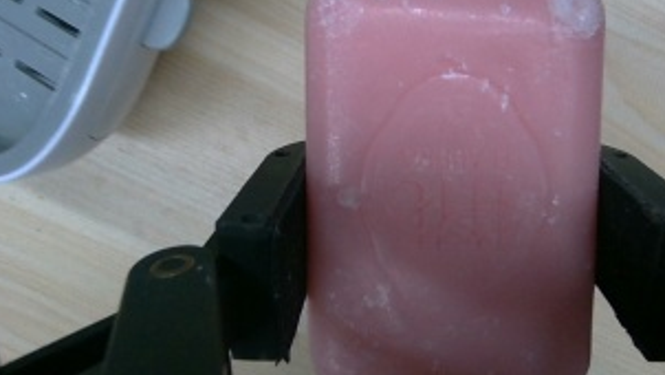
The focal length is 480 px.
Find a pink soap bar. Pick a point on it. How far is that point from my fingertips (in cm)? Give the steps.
Where the fingertips would meet: at (442, 173), depth ≈ 11.2 cm
Pink soap bar: at (454, 58), depth ≈ 7.6 cm
Forward = object depth − fingertip depth = 7.6 − 11.2 = -3.6 cm
Right of the fingertips ≈ -0.1 cm
Down from the fingertips ≈ -2.0 cm
Total distance = √(forward² + right² + down²) = √((-3.6)² + (-0.1)² + (-2.0)²) = 4.1 cm
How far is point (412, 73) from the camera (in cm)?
7.7
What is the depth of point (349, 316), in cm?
8.2
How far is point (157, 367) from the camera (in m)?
0.050
